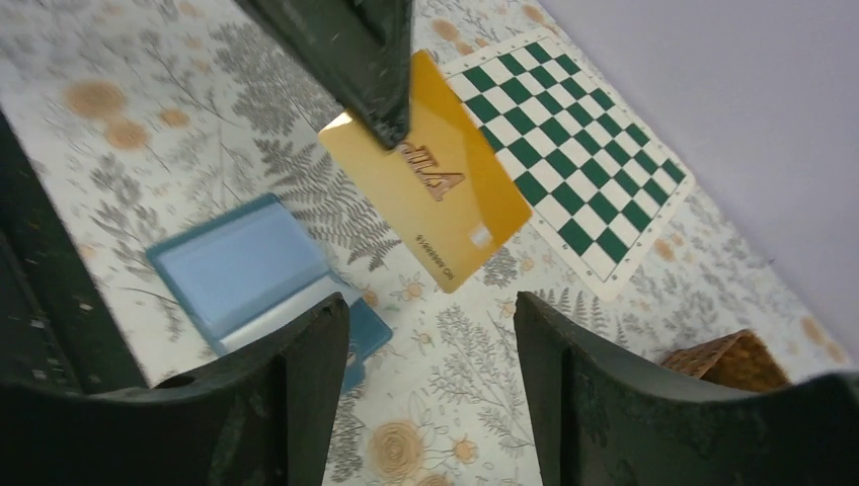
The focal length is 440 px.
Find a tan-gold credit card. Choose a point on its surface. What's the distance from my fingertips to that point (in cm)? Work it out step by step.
Where the fingertips would meet: pixel (431, 302), depth ~ 14.9 cm
Tan-gold credit card: pixel (437, 184), depth ~ 17.7 cm
Forward = object depth - fingertip depth = 17.7 - 14.9 = 2.8 cm
Right of the fingertips ~ 0.2 cm
Down from the fingertips ~ -4.4 cm
Straight-line distance = sqrt(forward**2 + right**2 + down**2) = sqrt(2.8**2 + 0.2**2 + (-4.4)**2) = 5.2 cm
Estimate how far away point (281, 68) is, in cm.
43.2
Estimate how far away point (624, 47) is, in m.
0.654
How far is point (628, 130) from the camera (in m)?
0.637
